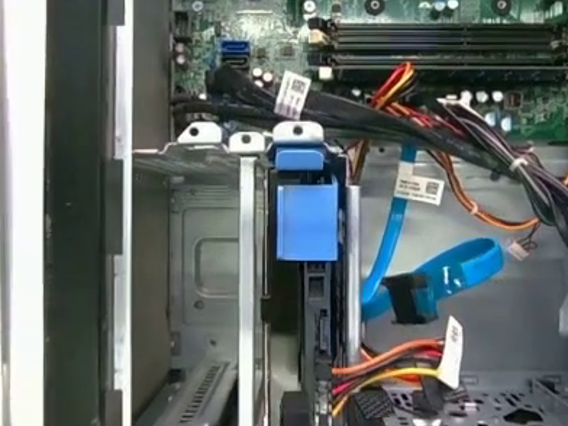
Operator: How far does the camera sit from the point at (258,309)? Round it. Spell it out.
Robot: twenty-one centimetres
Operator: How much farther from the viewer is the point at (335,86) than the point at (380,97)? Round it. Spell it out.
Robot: six centimetres
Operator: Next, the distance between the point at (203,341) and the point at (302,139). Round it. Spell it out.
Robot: twenty centimetres
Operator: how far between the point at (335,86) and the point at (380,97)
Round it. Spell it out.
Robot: seven centimetres
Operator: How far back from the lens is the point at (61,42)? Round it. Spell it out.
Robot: eighteen centimetres
